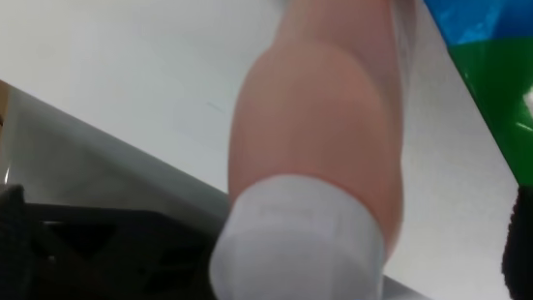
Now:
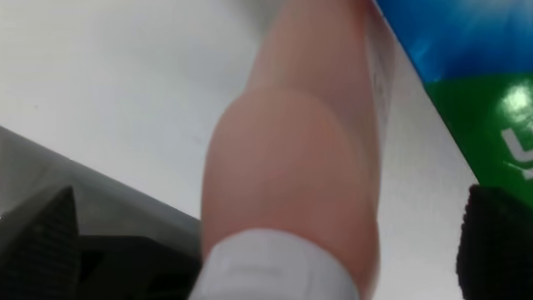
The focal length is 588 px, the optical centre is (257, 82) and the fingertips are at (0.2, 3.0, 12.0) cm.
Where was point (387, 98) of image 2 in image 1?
[410, 62]
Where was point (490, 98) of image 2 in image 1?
[515, 61]
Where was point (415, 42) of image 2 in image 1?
[440, 3]
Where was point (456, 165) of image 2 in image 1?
[479, 137]
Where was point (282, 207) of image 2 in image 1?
[310, 154]
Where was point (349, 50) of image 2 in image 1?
[375, 10]
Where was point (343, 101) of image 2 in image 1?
[370, 56]
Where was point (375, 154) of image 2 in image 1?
[399, 110]
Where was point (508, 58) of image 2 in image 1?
out of view
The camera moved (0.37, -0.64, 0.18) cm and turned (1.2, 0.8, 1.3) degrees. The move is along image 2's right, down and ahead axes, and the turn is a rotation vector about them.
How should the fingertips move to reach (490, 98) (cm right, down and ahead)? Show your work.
Same point in image 1: (515, 61)
Lens distortion: small
Without the rotation = (515, 61) rotated by (-1.2, -0.8, -1.3) degrees = (505, 68)
Parallax in y = 68 - 98 = -30 px
Pixels from centre = 68 - 82 = -14 px
Depth = (focal length * move down - pixels from centre * move ahead) / parallax = (588 * (-0.64) - (-14) * 0.18) / (-30) = (-376.32 - (-2.52)) / (-30) = -373.8 / (-30) = 12.5 cm
Right of the camera = (x - centre x) * depth / focal length = (490 - 257) * 12.5 / 588 = 5.0 cm
Down from the camera = (y - centre y) * depth / focal length = (98 - 82) * 12.5 / 588 = 0.3 cm
Offset = (right, down, depth) - fingertips = (5.0, 0.3, 12.5) - (0.2, 3.0, 12.0) = (4.8, -2.7, 0.5) cm
Would closing now pinch that exact spot? no
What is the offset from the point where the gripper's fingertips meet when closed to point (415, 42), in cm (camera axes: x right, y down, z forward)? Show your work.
Same point in image 1: (440, 3)
Lens distortion: small
Without the rotation = (440, 3) rotated by (-1.2, -0.8, -1.3) degrees = (429, 12)
Parallax in y = 12 - 42 = -30 px
Pixels from centre = 12 - 82 = -70 px
Depth = (focal length * move down - pixels from centre * move ahead) / parallax = (588 * (-0.64) - (-70) * 0.18) / (-30) = (-376.32 - (-12.6)) / (-30) = -363.72 / (-30) = 12.1 cm
Right of the camera = (x - centre x) * depth / focal length = (415 - 257) * 12.1 / 588 = 3.3 cm
Down from the camera = (y - centre y) * depth / focal length = (42 - 82) * 12.1 / 588 = -0.8 cm
Offset = (right, down, depth) - fingertips = (3.3, -0.8, 12.1) - (0.2, 3.0, 12.0) = (3.1, -3.8, 0.1) cm
Would closing now pinch that exact spot? no
